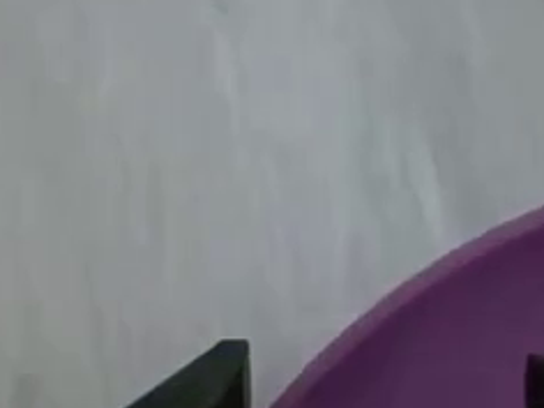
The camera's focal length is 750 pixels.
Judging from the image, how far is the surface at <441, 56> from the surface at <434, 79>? 5 mm
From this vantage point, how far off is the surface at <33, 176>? 140 mm
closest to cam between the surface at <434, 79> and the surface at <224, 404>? the surface at <224, 404>
